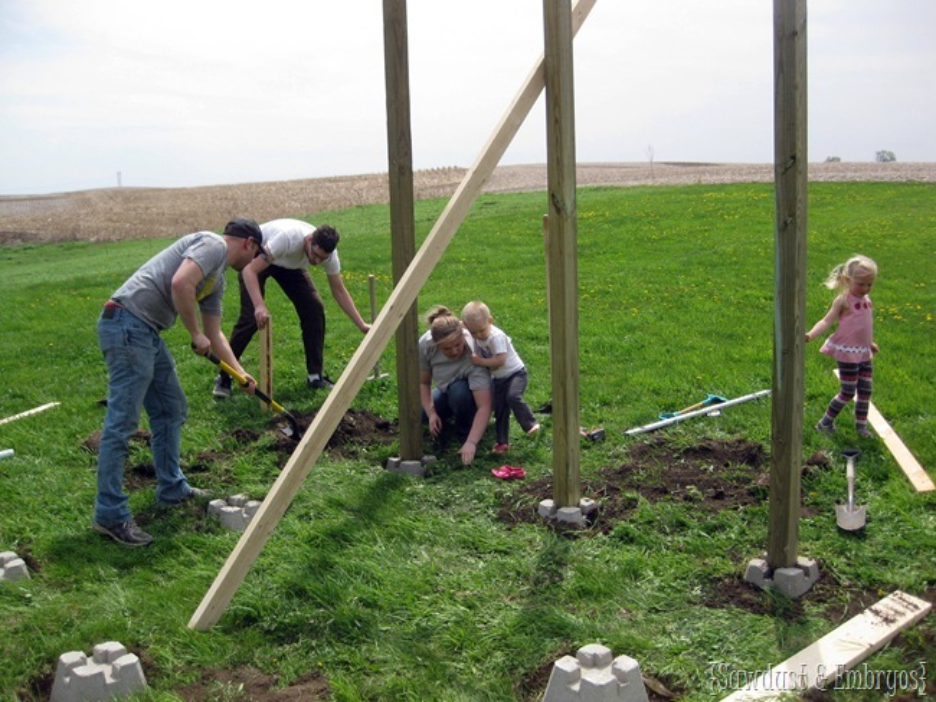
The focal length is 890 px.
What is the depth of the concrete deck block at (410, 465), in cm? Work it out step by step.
Endpoints: (384, 466), (435, 465)
Actual span ~ 33.9 cm
Span in the image = sqrt((435 - 384)**2 + (466 - 465)**2) = 51 px
Depth = focal length * actual span / span in the image = 890 * 33.9 / 51 = 591.6 cm
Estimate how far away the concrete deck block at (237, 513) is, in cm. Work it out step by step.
Endpoints: (207, 507), (259, 507)
Actual span ~ 31.1 cm
Span in the image = 259 - 207 = 52 px
Depth = focal length * actual span / span in the image = 890 * 31.1 / 52 = 532.3 cm
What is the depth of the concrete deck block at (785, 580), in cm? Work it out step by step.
Endpoints: (743, 577), (819, 575)
Actual span ~ 35.2 cm
Span in the image = sqrt((819 - 743)**2 + (577 - 575)**2) = 76 px
Depth = focal length * actual span / span in the image = 890 * 35.2 / 76 = 412.2 cm
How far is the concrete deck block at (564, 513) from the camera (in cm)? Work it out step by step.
Endpoints: (537, 509), (597, 509)
Actual span ~ 33.7 cm
Span in the image = 597 - 537 = 60 px
Depth = focal length * actual span / span in the image = 890 * 33.7 / 60 = 499.9 cm
